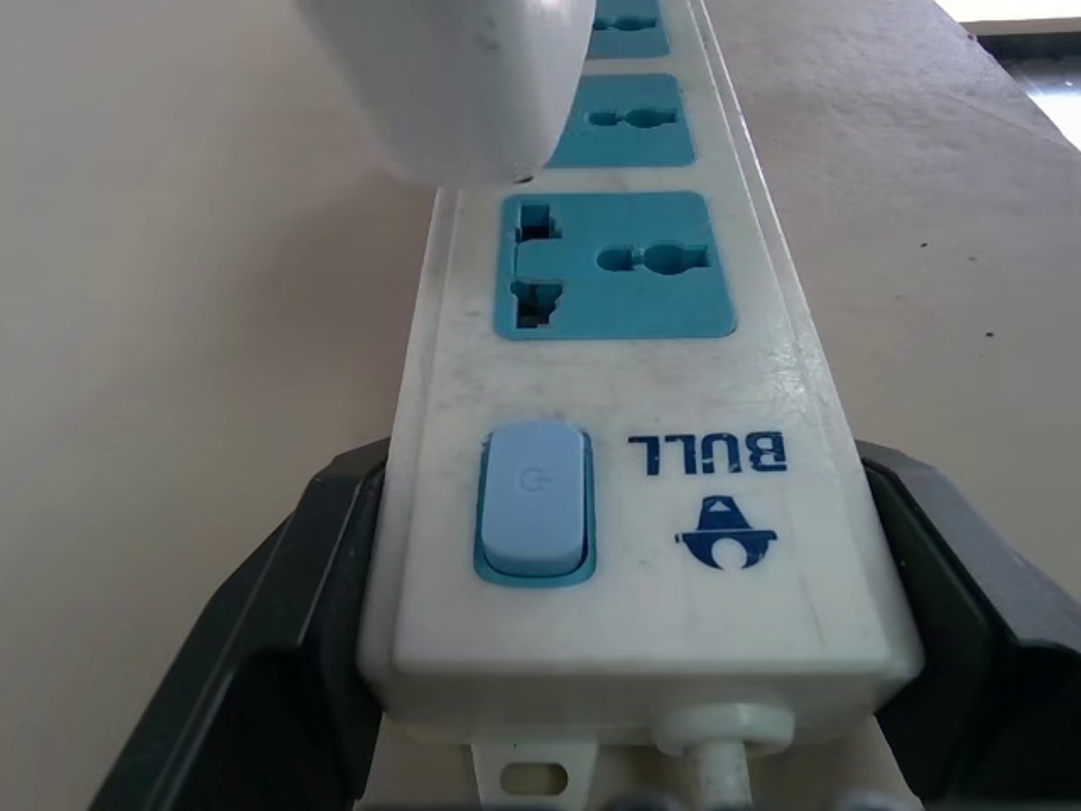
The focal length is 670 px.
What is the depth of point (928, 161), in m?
0.176
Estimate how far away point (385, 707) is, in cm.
7.1
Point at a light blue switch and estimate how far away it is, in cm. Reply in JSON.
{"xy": [536, 500], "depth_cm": 7.0}
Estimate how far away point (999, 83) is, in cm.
19.8
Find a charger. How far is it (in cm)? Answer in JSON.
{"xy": [453, 81], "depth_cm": 7.0}
